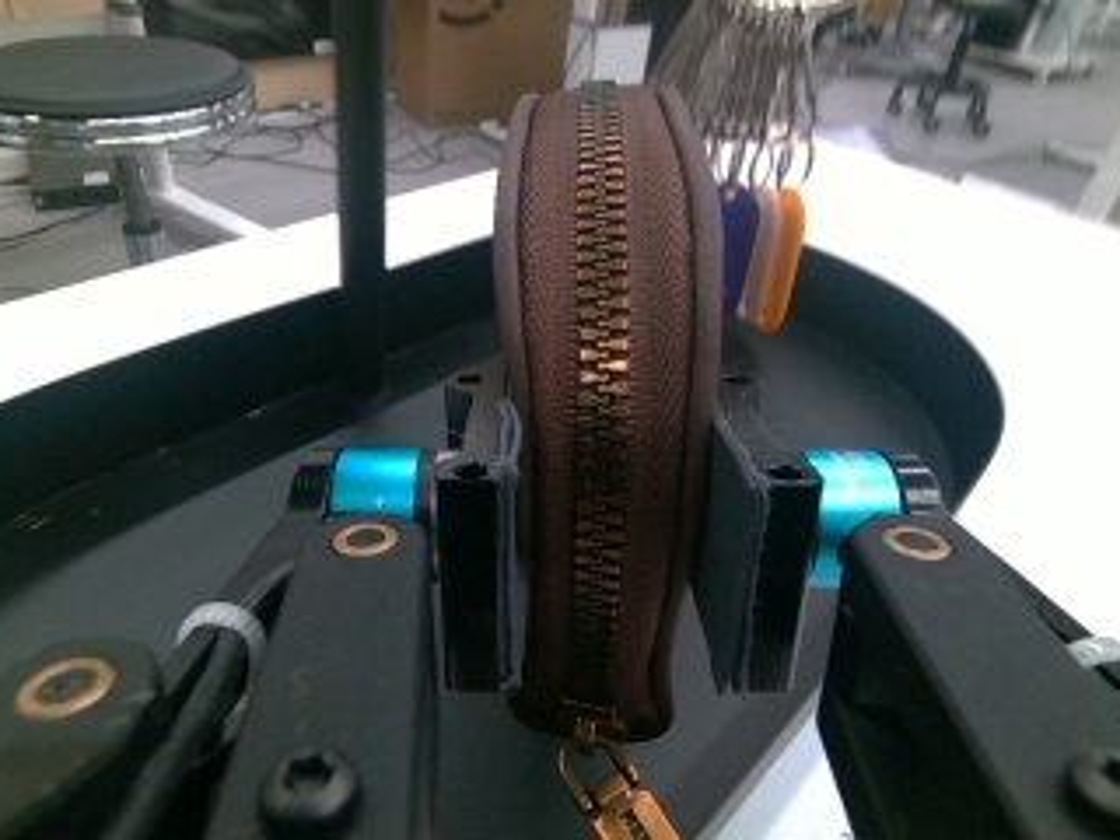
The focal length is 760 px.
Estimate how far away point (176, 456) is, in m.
0.187
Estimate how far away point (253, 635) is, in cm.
6.8
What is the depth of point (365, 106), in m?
0.168
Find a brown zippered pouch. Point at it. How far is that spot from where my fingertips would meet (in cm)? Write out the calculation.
Where the fingertips would meet: at (601, 462), depth ≈ 11.2 cm
Brown zippered pouch: at (607, 194), depth ≈ 8.5 cm
Forward = object depth - fingertip depth = 8.5 - 11.2 = -2.7 cm
Right of the fingertips ≈ -0.2 cm
Down from the fingertips ≈ -3.2 cm
Distance = √(forward² + right² + down²) = √((-2.7)² + (-0.2)² + (-3.2)²) = 4.2 cm
